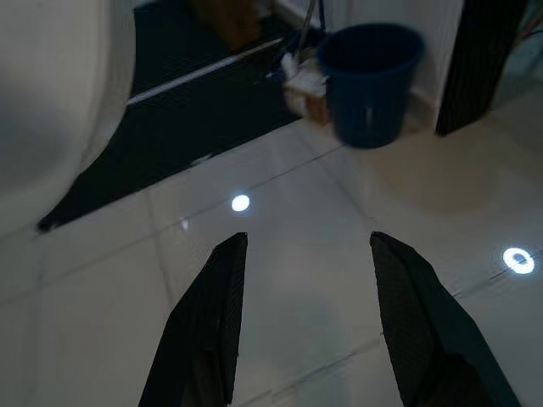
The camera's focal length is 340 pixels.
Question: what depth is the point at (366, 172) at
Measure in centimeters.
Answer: 97.8cm

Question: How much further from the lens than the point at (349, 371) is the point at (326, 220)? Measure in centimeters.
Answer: 21.4cm

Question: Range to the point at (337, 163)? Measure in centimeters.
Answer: 102.4cm

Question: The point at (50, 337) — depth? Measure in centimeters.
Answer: 88.6cm

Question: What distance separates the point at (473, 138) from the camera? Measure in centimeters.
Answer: 96.9cm

